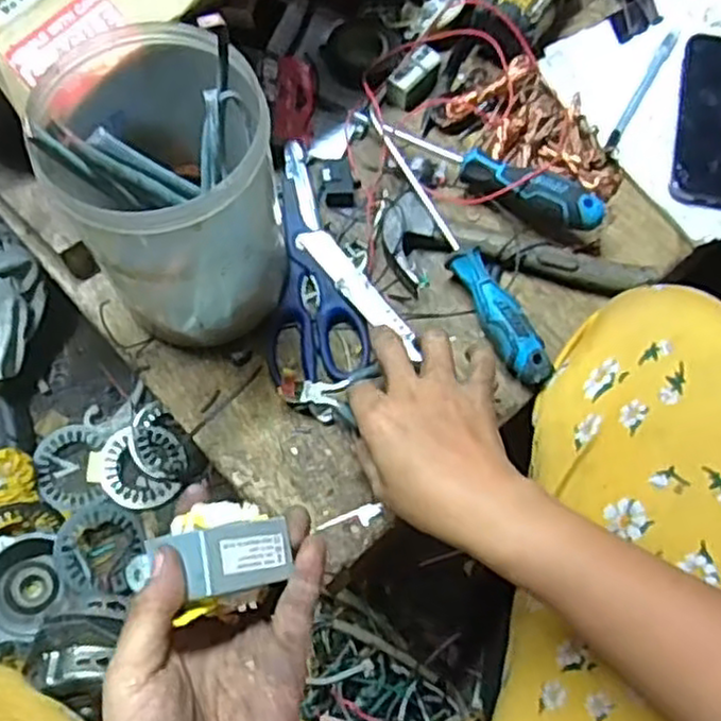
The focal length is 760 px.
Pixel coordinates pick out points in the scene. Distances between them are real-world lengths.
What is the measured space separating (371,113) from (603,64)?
208mm

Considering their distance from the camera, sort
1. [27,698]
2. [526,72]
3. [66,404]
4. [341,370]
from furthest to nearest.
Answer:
1. [66,404]
2. [526,72]
3. [341,370]
4. [27,698]

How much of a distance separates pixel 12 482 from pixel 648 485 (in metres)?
0.651

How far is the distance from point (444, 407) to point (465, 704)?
0.452 metres

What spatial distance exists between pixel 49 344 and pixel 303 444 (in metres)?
0.515

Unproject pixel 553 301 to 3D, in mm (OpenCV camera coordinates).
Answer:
(148, -45, 586)

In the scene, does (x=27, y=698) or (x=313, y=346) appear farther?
(x=313, y=346)

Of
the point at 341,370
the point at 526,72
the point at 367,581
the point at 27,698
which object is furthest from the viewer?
the point at 367,581

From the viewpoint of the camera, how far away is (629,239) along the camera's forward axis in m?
0.605

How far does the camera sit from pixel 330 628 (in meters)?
0.786

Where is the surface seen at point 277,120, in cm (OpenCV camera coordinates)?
(-6.8, -19.7, 62.9)

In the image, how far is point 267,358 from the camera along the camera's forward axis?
22.18 inches

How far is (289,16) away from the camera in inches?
26.12

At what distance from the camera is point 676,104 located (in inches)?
25.03

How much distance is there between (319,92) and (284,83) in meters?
0.030

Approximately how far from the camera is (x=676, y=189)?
607 millimetres

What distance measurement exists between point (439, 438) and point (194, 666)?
0.184 metres

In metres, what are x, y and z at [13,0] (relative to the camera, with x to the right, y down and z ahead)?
(-0.227, -0.235, 0.501)

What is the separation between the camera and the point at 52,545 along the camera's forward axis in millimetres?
785

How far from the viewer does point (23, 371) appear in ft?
2.941

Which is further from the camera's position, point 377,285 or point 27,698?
point 377,285

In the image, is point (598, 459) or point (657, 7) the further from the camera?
point (657, 7)

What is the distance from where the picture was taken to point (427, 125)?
0.641 meters
